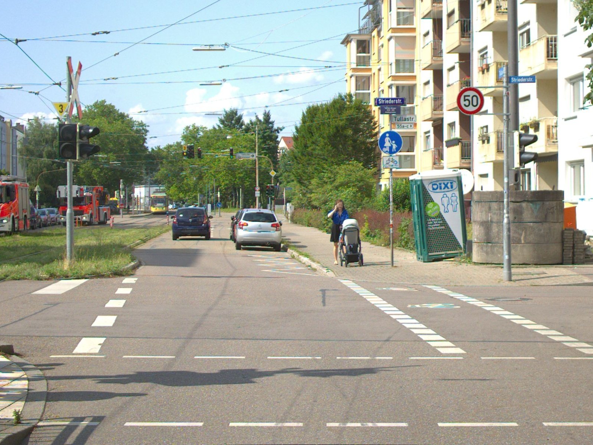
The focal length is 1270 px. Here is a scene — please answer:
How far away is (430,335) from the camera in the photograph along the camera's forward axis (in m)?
14.9

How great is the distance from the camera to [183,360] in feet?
40.4

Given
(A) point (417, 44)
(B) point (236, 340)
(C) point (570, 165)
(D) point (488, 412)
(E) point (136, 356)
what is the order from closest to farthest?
(D) point (488, 412), (E) point (136, 356), (B) point (236, 340), (C) point (570, 165), (A) point (417, 44)

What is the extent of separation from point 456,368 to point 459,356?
990 mm

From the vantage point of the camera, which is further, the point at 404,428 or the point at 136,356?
the point at 136,356

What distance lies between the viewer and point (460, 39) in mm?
60559

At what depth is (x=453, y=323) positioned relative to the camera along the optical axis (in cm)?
1639

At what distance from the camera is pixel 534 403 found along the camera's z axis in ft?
31.4

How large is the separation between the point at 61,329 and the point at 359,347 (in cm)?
385

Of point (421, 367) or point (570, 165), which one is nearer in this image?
point (421, 367)

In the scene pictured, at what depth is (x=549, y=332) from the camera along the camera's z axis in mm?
15164

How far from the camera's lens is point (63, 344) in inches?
537

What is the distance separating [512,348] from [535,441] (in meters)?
5.48

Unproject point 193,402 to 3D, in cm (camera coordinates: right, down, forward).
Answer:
(-77, 135, 956)

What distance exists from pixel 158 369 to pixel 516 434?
4276 millimetres

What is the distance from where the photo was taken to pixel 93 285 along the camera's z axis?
23619 mm

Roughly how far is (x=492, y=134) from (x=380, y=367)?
42.0 meters

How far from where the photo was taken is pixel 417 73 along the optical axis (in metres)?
75.0

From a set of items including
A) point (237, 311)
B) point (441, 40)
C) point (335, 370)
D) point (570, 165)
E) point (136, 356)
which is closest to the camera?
point (335, 370)

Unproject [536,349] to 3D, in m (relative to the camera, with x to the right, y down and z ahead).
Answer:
(2.55, 1.33, 13.45)

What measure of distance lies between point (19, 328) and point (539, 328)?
638 centimetres

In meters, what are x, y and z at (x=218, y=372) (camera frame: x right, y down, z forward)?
(-0.70, 1.33, 11.40)

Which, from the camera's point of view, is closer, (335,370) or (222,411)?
(222,411)
